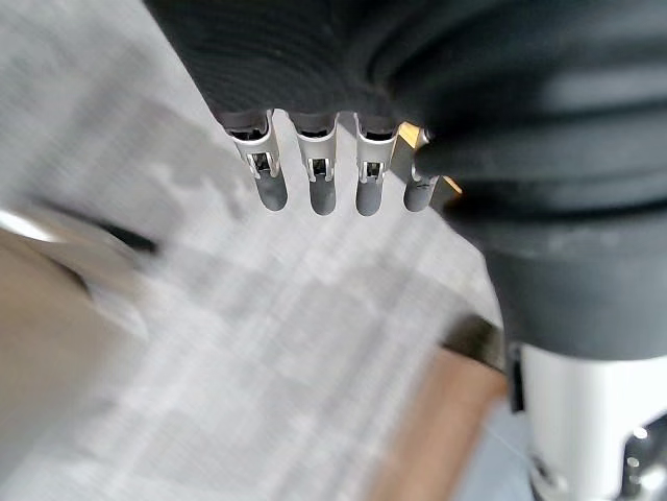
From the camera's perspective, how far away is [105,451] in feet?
1.554

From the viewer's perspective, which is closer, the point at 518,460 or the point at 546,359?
the point at 546,359

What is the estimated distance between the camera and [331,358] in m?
0.638

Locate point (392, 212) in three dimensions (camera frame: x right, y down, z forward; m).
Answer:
(0.103, -0.107, 0.665)

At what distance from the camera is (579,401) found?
10.3 centimetres

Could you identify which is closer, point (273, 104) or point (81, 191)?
point (273, 104)

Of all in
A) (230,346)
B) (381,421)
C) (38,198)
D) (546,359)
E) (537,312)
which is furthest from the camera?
(381,421)

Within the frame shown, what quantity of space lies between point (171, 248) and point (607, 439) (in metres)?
0.530

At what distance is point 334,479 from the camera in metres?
0.679

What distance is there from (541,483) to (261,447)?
561 millimetres

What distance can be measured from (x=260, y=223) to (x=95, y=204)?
23.0cm

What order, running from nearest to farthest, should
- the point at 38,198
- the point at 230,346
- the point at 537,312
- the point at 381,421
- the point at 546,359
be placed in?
the point at 537,312 < the point at 546,359 < the point at 38,198 < the point at 230,346 < the point at 381,421

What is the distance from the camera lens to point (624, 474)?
0.639ft

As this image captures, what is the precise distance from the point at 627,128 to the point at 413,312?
698 mm

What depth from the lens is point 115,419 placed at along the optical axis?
475 millimetres

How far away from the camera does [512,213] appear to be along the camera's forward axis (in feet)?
0.196

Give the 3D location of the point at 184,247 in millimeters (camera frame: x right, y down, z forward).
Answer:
(-252, -24, 497)

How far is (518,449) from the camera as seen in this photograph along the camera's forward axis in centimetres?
48.6

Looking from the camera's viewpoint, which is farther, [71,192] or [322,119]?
[71,192]

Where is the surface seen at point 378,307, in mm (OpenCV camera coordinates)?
(76, 96, 675)

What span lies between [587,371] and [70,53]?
2.067ft

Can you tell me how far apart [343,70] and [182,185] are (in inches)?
19.49

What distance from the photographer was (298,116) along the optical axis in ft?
0.354
